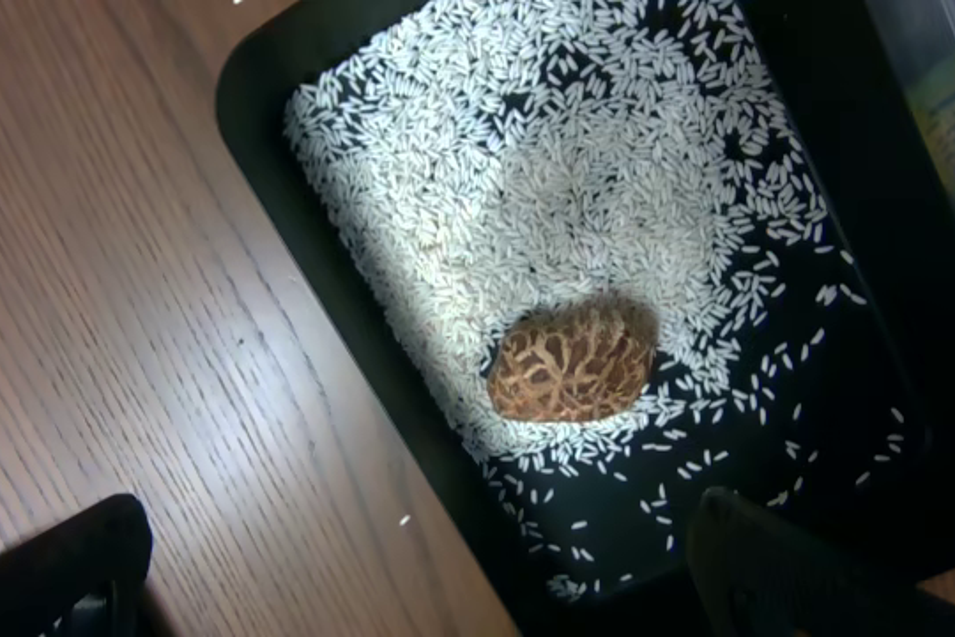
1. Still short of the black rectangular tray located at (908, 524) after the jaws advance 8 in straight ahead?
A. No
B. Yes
A. No
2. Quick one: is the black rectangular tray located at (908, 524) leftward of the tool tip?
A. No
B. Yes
A. No
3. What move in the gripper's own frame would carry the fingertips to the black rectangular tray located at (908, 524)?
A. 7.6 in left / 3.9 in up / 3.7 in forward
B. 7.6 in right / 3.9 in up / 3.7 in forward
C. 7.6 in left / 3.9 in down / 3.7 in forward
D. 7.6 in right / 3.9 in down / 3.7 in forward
D. 7.6 in right / 3.9 in down / 3.7 in forward
